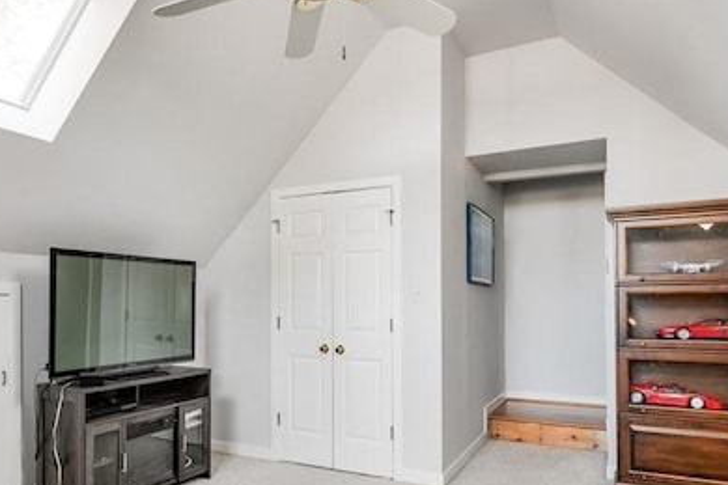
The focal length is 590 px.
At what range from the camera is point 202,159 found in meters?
3.72

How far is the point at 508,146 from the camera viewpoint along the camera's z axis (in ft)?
14.7

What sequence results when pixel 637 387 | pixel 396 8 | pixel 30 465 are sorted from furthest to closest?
pixel 637 387 > pixel 30 465 > pixel 396 8

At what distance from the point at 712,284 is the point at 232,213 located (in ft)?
10.1

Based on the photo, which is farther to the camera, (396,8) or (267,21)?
(267,21)

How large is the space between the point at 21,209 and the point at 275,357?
204cm

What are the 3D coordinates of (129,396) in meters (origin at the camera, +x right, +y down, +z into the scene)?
(-1.41, 0.92, 3.36)

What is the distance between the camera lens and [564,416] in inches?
202

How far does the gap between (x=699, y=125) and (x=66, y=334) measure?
152 inches

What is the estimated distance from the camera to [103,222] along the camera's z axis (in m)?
3.45

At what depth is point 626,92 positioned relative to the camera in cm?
416

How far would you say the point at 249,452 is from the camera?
4300 millimetres

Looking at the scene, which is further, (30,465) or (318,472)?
(318,472)

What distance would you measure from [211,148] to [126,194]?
0.62m

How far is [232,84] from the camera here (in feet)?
11.4

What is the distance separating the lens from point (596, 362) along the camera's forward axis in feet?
18.1

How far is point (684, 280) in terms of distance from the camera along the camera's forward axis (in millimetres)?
3632

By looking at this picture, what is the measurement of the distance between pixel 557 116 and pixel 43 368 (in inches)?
146

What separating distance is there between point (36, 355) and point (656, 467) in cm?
364

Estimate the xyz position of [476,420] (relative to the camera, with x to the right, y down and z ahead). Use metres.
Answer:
(0.88, 1.41, 4.67)

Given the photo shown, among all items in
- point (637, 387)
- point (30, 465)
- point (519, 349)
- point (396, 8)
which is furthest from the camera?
point (519, 349)

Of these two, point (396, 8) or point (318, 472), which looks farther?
point (318, 472)

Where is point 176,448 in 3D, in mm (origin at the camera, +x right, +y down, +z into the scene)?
(-1167, 1282, 3472)
